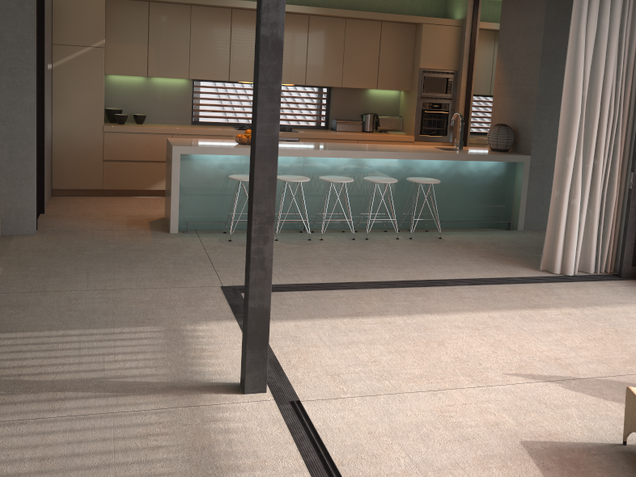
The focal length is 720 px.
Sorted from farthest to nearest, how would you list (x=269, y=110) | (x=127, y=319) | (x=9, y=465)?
(x=127, y=319), (x=269, y=110), (x=9, y=465)

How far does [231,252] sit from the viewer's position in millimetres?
6743

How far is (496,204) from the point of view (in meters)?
8.51

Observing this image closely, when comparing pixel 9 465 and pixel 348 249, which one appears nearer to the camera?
pixel 9 465

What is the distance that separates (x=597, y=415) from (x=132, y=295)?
129 inches

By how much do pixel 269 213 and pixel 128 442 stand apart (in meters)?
1.26

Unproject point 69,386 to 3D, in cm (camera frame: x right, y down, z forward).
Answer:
(-131, 78, 387)

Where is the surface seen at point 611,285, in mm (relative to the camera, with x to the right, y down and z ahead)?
(2634, 423, 6425)

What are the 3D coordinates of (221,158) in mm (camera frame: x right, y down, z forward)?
(-1014, -846, 7478)

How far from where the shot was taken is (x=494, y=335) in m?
5.03

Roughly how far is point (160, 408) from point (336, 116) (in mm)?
7181

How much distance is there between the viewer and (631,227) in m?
6.53

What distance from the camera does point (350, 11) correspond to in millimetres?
9362

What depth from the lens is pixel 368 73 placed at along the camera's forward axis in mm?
9862

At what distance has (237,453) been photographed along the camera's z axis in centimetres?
331

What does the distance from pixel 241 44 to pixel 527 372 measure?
6.35 m

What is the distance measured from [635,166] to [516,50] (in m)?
2.72

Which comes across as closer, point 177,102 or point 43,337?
point 43,337

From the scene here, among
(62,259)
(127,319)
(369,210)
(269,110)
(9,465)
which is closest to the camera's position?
(9,465)

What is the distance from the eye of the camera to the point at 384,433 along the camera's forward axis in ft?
11.8

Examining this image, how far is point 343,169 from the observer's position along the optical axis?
788cm

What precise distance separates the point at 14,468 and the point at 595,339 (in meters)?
3.77

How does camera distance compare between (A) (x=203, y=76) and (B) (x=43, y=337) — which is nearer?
(B) (x=43, y=337)
